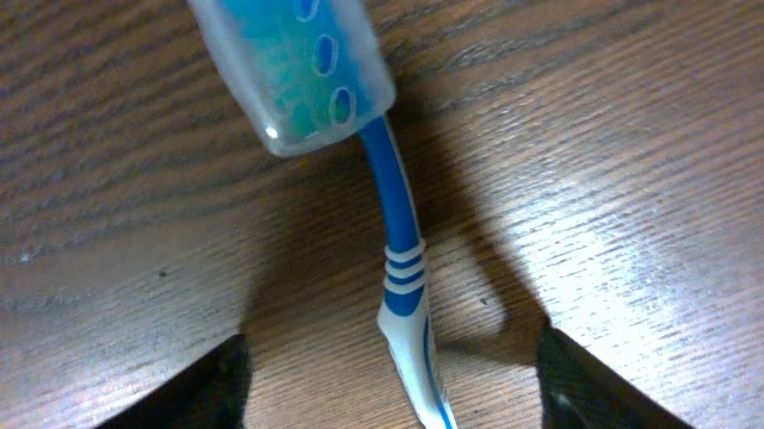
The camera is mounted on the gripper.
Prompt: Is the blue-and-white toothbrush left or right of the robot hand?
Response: It's left for the blue-and-white toothbrush.

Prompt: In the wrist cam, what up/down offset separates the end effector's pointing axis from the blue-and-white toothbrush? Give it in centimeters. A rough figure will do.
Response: 7 centimetres up relative to the gripper axis.

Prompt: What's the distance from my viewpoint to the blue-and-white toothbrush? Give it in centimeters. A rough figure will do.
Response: Depth: 6 centimetres.

